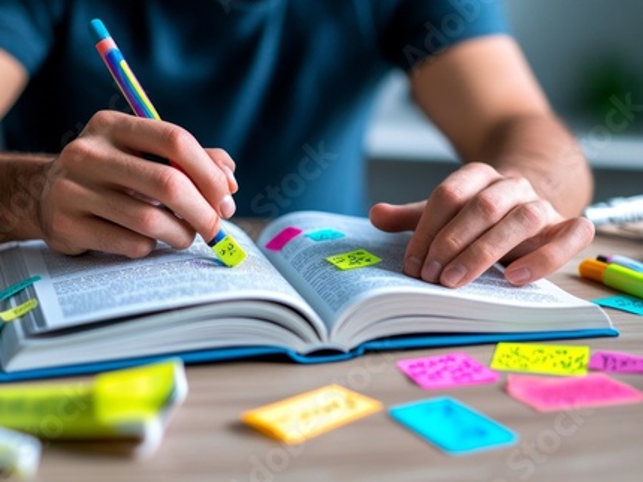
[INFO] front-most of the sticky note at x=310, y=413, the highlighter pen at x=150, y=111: the sticky note
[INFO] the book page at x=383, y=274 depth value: 30.4 inches
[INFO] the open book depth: 27.8 inches
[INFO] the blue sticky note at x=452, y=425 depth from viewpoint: 25.2 inches
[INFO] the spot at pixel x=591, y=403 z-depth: 26.5 inches
